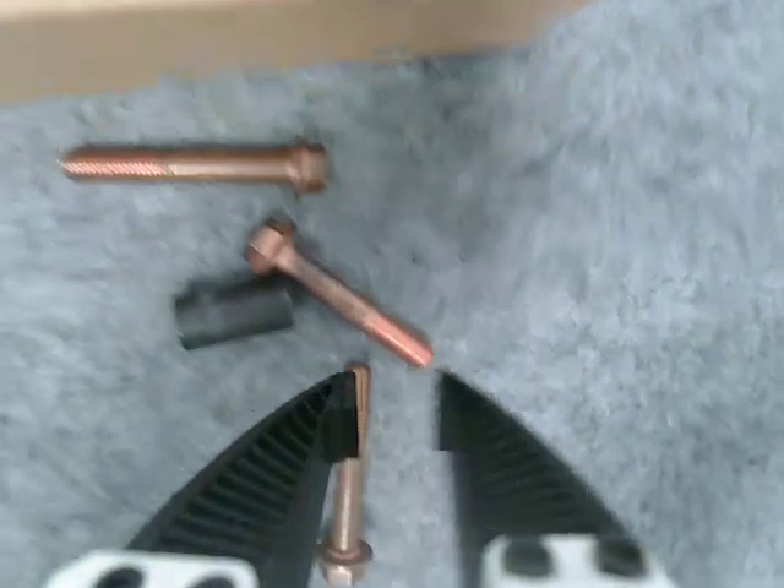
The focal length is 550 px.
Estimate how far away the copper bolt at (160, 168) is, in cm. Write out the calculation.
Real span ≈ 7.5 cm
Edges: (63, 168), (326, 168)
Span in pixels = 326 − 63 = 263 px
Depth = focal length × real span ÷ span in pixels = 550 × 7.5 ÷ 263 = 15.7 cm
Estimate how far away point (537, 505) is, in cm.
8.7
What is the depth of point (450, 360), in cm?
20.3
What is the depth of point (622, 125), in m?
0.210
